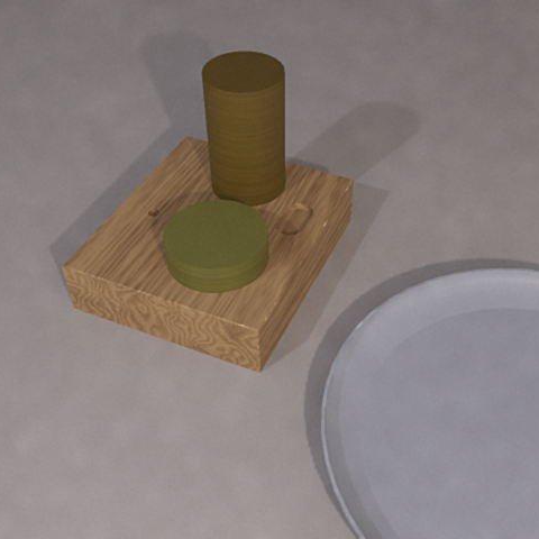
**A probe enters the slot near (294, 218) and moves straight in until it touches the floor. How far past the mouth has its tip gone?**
0.4 centimeters.

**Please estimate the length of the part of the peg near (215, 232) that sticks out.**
1.5 centimeters.

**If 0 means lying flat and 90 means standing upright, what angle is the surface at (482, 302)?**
17 degrees.

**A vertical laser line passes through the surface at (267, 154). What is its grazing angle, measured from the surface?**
0 degrees.

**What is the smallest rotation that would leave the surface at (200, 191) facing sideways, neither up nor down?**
90 degrees.

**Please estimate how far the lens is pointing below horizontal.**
44 degrees.

